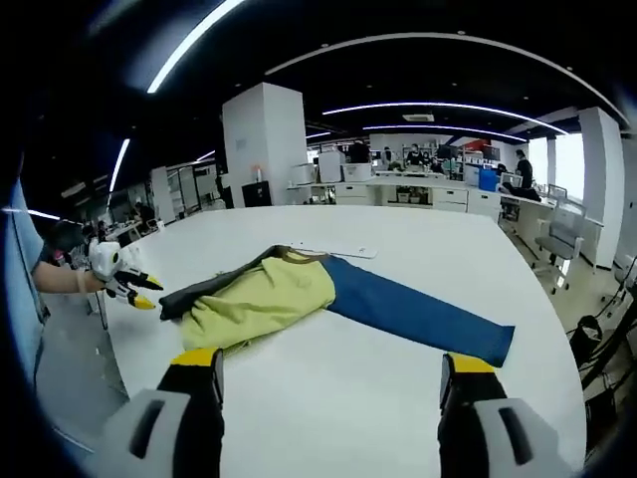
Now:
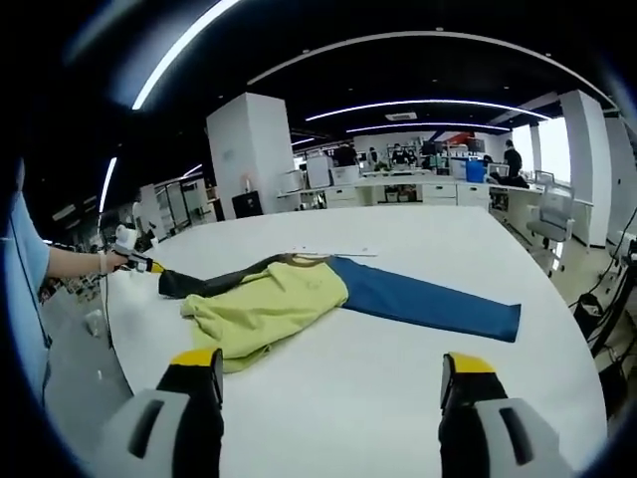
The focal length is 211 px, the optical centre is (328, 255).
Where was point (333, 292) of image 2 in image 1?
[321, 292]
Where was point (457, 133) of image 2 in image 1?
[473, 140]
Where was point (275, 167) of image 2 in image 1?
[287, 159]
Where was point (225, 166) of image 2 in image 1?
[237, 155]
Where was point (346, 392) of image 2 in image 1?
[315, 397]
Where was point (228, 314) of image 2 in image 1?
[217, 306]
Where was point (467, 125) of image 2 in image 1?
[484, 133]
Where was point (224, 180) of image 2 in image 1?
[235, 168]
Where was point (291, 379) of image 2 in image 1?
[264, 377]
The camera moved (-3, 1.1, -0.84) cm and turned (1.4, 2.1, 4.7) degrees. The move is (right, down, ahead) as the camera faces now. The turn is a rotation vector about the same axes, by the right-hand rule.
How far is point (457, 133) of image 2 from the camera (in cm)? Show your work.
Match in image 1: (473, 140)
Lens distortion: too large to triangulate
Depth ≈ 484.3 cm
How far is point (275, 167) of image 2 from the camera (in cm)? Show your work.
Match in image 1: (287, 159)
Lens distortion: too large to triangulate
Depth ≈ 288.1 cm
